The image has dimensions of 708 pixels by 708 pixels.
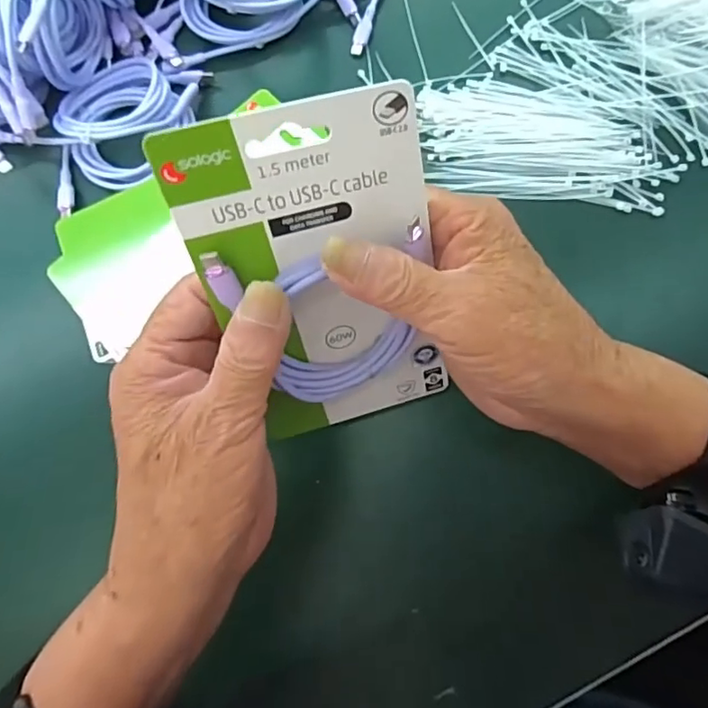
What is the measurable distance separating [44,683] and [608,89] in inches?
16.67

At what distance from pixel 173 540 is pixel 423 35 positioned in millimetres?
351

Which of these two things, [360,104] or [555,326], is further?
[555,326]

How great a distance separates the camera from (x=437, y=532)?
0.385 meters

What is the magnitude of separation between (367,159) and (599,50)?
0.253m

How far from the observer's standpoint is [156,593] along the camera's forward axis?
236mm

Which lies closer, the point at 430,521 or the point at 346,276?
the point at 346,276

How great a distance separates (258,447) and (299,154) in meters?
0.116

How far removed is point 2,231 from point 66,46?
0.260m

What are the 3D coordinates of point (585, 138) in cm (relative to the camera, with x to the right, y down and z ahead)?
(15.4, -14.3, 35.2)

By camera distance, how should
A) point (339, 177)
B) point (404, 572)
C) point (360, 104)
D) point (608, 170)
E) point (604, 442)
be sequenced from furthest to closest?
point (404, 572), point (608, 170), point (604, 442), point (339, 177), point (360, 104)

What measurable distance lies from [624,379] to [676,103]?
235 millimetres

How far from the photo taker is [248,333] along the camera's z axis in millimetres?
232

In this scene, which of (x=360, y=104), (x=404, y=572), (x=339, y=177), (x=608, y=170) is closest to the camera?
(x=360, y=104)

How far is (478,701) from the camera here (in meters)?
0.359

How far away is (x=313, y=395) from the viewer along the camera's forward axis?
28.2cm

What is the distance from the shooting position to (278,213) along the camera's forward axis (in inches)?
9.00

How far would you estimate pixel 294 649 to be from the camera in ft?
1.245

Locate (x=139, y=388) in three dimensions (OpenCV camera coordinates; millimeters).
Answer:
(-84, 11, 245)

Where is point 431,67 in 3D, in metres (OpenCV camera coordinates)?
(0.056, -0.205, 0.379)

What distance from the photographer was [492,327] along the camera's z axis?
22.0 cm

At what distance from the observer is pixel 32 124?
37.2 centimetres

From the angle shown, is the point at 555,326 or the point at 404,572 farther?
the point at 404,572
